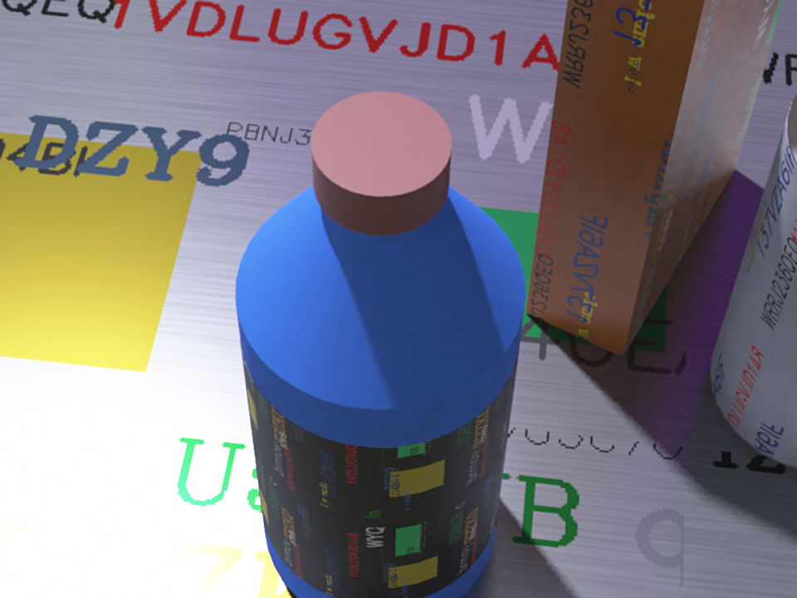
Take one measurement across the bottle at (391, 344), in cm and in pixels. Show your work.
Real size ≈ 6.6 cm
Opposite edges: (240, 344), (519, 344)
Apparent size = 519 - 240 = 279 px
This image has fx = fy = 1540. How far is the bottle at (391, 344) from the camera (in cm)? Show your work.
Depth = focal length · real size / apparent size = 1540 · 6.6 / 279 = 36.4 cm
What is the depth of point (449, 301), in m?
0.34
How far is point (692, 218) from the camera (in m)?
0.51
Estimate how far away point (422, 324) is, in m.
0.34
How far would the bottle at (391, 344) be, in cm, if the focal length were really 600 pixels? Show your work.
Depth = focal length · real size / apparent size = 600 · 6.6 / 279 = 14.2 cm
